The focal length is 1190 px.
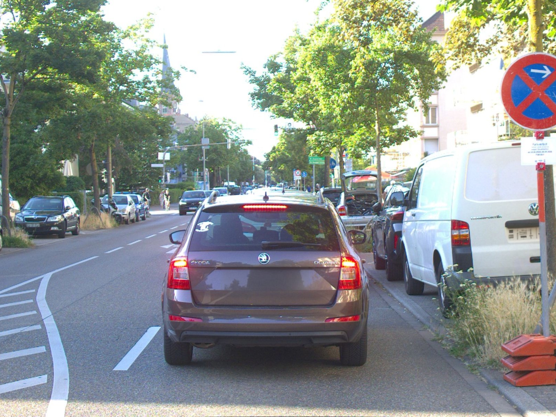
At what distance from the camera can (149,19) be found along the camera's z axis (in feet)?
176

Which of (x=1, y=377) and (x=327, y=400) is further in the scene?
(x=1, y=377)

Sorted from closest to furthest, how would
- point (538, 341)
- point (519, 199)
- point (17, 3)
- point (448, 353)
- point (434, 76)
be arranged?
point (538, 341), point (448, 353), point (519, 199), point (434, 76), point (17, 3)

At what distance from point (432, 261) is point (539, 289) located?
428 centimetres

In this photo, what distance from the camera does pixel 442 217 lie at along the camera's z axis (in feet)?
45.6

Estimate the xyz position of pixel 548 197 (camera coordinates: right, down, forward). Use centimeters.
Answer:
(247, -10, 1085)

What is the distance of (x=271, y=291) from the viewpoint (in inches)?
359

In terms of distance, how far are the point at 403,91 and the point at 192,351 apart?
19934 millimetres

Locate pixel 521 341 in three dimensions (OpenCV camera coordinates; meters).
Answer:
(2.05, 1.11, 10.00)

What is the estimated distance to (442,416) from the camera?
822 centimetres

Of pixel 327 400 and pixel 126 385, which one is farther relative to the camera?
pixel 126 385

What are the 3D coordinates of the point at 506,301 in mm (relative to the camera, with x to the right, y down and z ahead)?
(2115, 853, 11026)

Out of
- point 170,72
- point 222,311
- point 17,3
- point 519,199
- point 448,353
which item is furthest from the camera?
point 170,72

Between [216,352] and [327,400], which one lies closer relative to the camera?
[327,400]

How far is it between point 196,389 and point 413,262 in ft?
26.7

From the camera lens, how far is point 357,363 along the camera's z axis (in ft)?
32.1

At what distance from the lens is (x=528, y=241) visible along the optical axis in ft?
42.0

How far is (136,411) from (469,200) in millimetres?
5766

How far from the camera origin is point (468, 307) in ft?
35.5

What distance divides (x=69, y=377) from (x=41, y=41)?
23689 mm

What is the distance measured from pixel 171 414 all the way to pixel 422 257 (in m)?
7.97

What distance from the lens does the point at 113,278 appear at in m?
20.1

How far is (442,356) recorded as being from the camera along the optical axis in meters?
11.2
